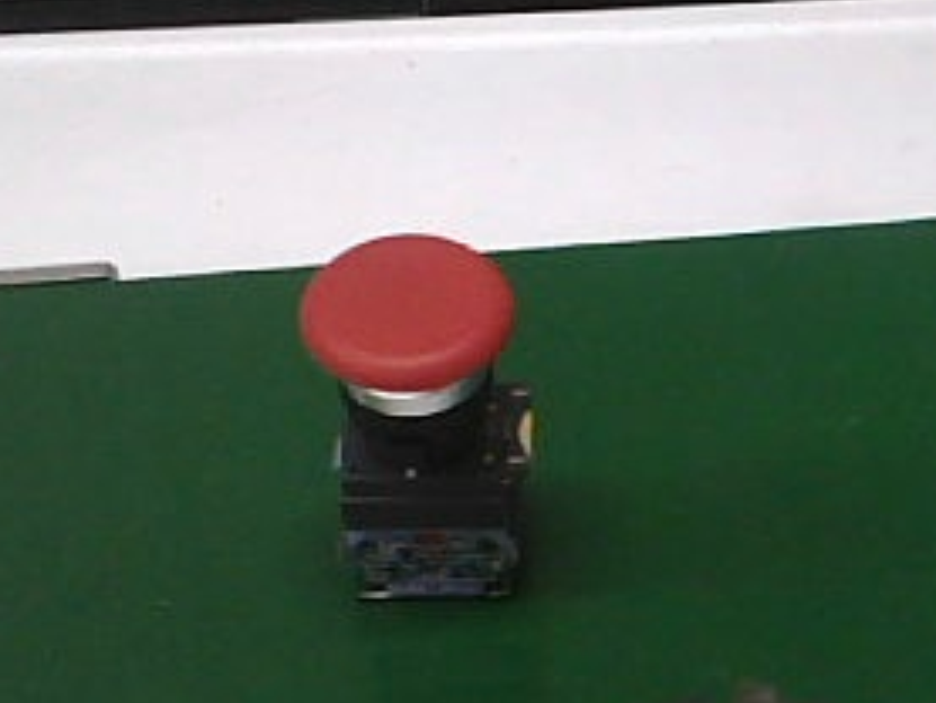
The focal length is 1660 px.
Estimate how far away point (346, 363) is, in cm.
29.8
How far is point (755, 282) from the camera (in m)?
0.417
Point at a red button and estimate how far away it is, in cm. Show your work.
Pixel: (413, 312)
Edges: (302, 312), (511, 312)
Size in the image = 511 - 302 = 209 px
Actual size: about 3.8 cm
Distance from the camera = focal length * actual size / size in the image = 1660 * 3.8 / 209 = 30.2 cm
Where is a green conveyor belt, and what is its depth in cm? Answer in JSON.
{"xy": [28, 589], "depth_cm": 34.6}
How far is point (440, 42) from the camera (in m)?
0.589
